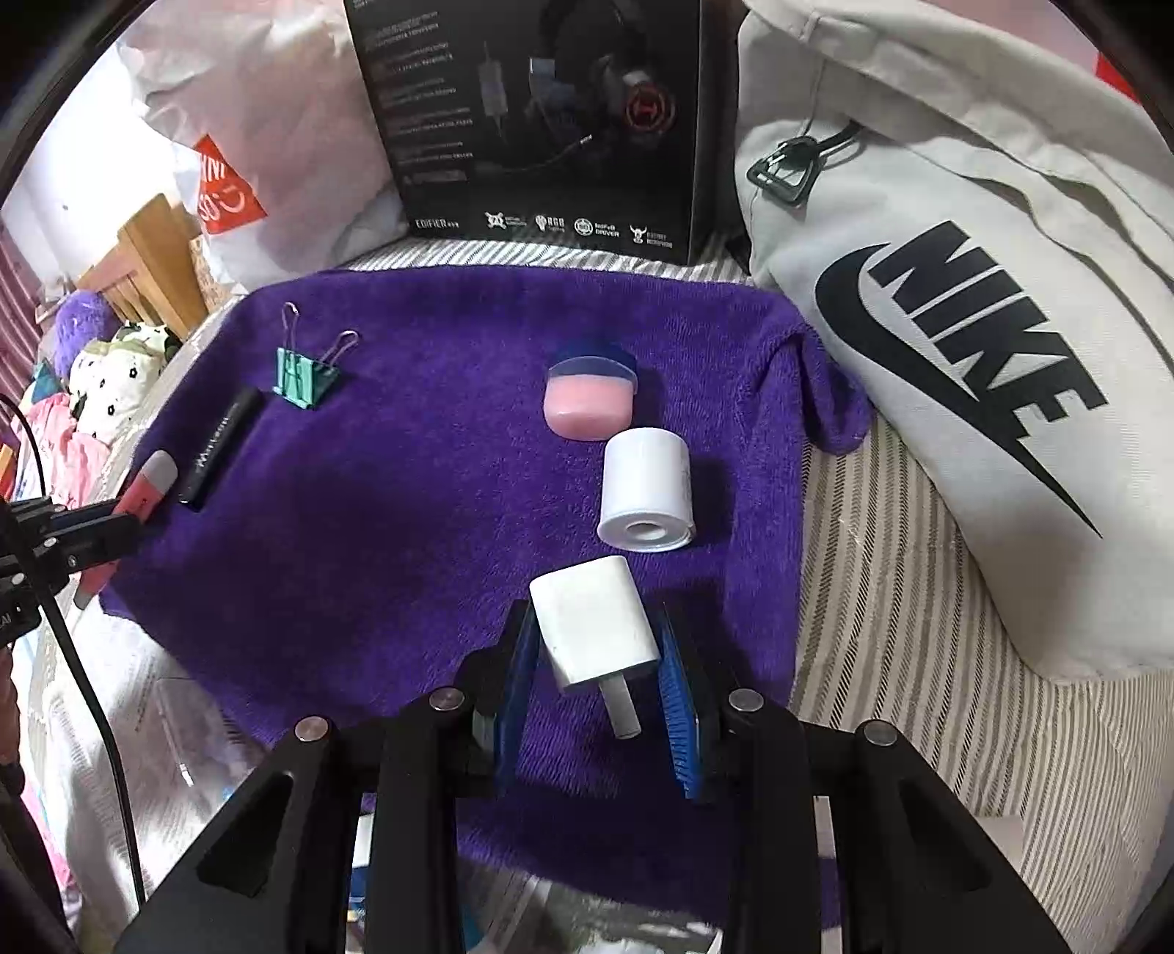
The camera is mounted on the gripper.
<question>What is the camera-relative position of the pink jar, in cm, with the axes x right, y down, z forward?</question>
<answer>(-0.2, -3.7, 16.2)</answer>
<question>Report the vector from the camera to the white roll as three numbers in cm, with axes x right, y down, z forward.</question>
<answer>(1.5, -0.3, 13.0)</answer>
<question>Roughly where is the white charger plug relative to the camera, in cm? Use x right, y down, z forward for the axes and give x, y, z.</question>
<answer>(-0.1, 3.0, 10.3)</answer>
